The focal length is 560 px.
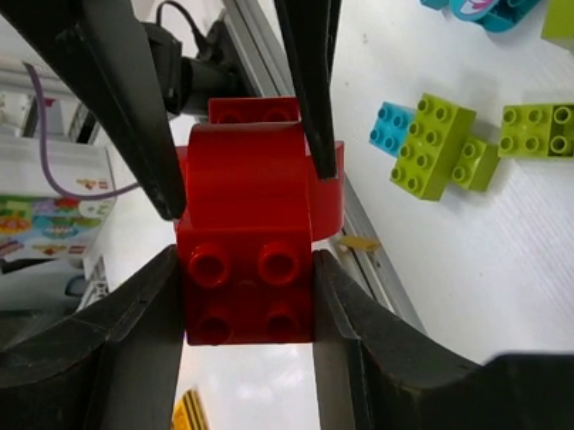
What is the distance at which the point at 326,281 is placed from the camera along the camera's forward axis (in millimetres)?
115

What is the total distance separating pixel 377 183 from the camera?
0.446m

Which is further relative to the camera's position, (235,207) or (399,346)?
(235,207)

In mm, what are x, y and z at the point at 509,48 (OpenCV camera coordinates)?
(143, -107, 355)

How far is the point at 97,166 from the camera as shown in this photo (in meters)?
0.943

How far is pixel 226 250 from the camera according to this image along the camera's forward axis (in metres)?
0.128

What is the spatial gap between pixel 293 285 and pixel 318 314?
18mm

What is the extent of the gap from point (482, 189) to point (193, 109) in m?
0.337

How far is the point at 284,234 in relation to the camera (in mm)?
127

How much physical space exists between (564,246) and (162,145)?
0.841 feet

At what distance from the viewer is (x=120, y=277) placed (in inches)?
35.00

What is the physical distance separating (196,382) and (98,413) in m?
0.625

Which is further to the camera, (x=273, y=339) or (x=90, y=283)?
(x=90, y=283)

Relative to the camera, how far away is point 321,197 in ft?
0.625

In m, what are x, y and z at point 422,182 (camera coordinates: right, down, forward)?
(0.087, -0.021, 0.359)

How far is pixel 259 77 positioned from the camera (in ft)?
1.909

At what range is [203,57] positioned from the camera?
662 millimetres

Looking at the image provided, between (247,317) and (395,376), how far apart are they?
7.3 cm

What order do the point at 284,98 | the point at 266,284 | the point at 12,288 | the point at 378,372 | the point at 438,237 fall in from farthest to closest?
the point at 12,288, the point at 438,237, the point at 284,98, the point at 266,284, the point at 378,372

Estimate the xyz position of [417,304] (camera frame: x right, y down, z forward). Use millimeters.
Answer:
(93, 64, 407)

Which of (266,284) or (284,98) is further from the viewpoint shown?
(284,98)

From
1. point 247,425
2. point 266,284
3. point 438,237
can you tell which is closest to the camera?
point 266,284

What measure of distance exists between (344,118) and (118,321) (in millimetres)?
409
